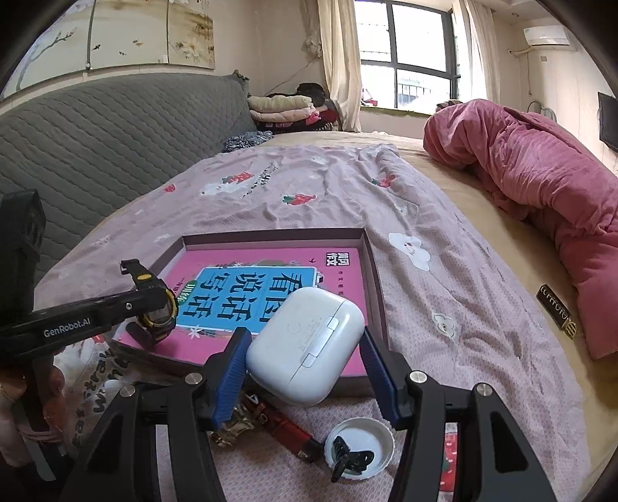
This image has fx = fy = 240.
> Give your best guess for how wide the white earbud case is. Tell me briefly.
4.1 centimetres
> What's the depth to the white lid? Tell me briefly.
Close to 13.3 centimetres.
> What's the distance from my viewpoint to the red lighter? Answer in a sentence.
It's about 14.9 centimetres away.
